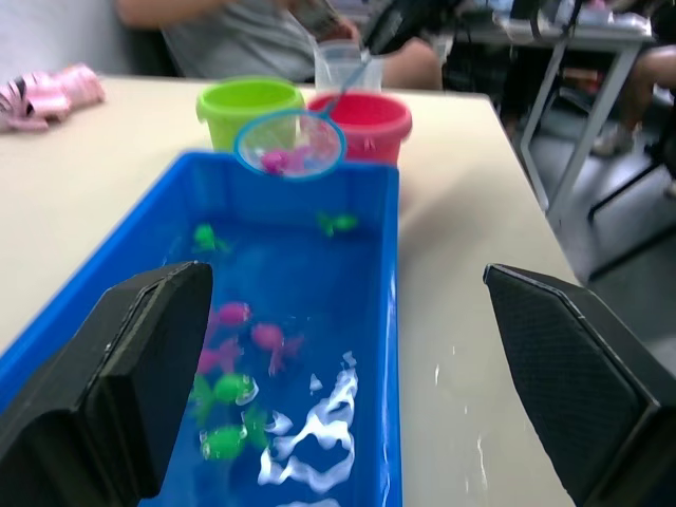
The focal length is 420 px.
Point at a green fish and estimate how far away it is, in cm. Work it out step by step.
Position in the image: (343, 222)
Edges: (319, 225), (356, 226)
Apparent size = sqrt((356 - 319)**2 + (226 - 225)**2) = 37 px
Real size ~ 3.3 cm
Distance from the camera = focal length * real size / apparent size = 420 * 3.3 / 37 = 37.5 cm
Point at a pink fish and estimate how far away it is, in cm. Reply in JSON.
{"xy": [266, 335], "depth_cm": 28.3}
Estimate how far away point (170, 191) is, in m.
0.339
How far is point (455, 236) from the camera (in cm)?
41.1
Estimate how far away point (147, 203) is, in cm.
31.5
